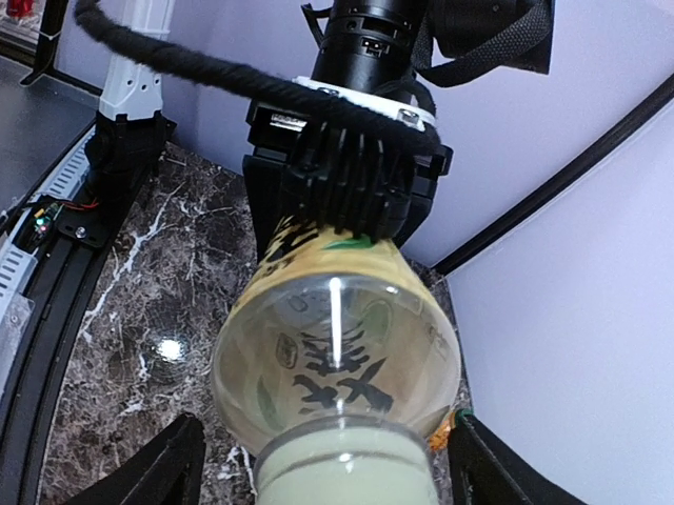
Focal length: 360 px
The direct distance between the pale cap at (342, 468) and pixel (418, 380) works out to 0.028 m.
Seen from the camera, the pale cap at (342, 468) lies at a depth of 0.048 m.
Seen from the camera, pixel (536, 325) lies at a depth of 0.643 m.
